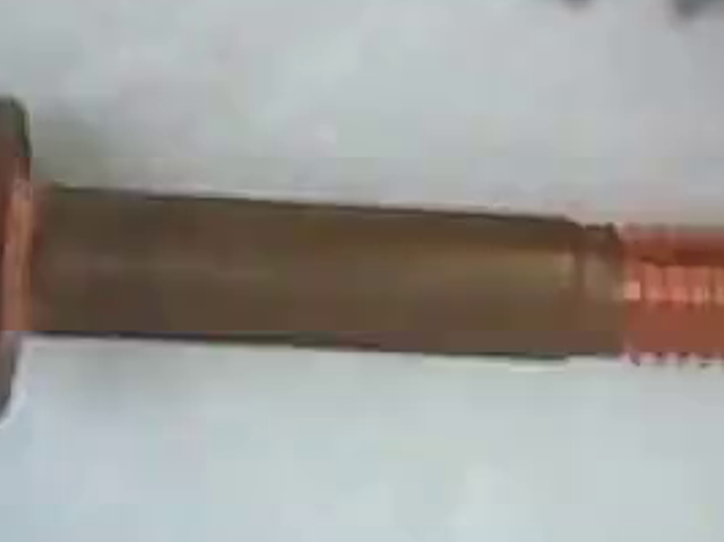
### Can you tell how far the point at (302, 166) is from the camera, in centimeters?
Approximately 20cm.

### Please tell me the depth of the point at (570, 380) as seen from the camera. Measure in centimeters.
Approximately 20cm.

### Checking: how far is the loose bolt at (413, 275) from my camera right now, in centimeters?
Approximately 17cm.

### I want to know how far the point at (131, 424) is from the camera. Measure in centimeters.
Approximately 19cm.

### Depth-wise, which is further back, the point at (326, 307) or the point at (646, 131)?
The point at (646, 131).

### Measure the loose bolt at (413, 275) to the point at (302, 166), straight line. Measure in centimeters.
Approximately 4cm.

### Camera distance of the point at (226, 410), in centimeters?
Approximately 19cm.

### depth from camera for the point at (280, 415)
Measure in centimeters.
Approximately 19cm.

